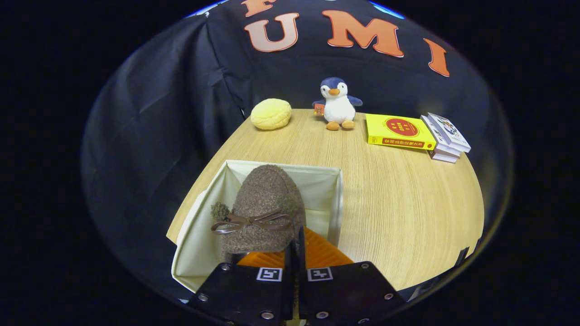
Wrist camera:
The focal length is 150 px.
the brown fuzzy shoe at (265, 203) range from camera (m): 0.138
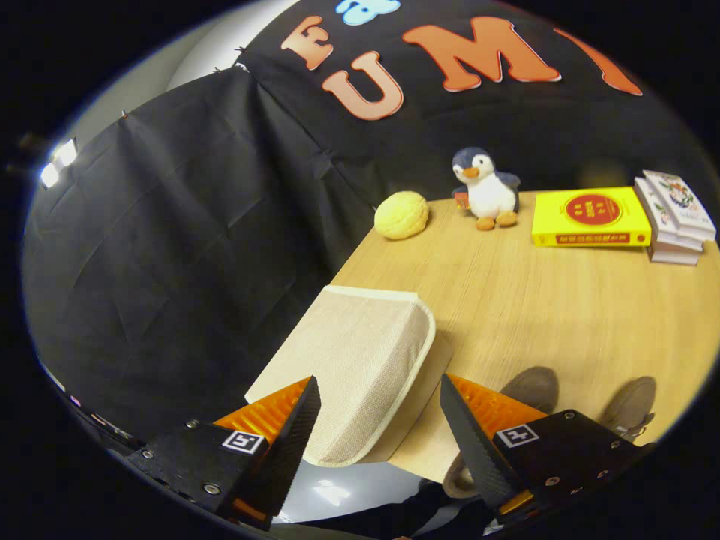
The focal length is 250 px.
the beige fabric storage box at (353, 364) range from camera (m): 0.250
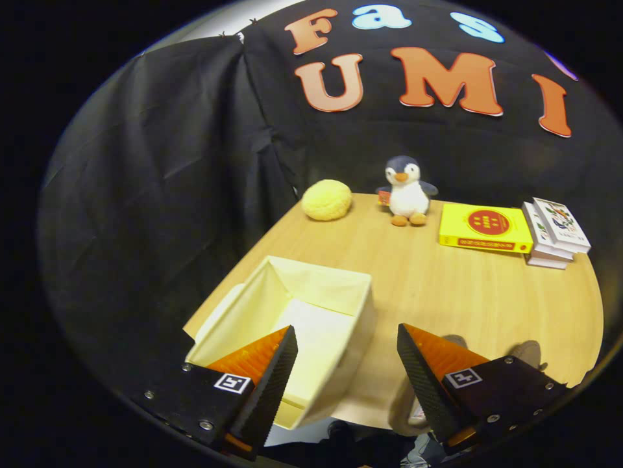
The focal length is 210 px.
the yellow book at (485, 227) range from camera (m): 0.414
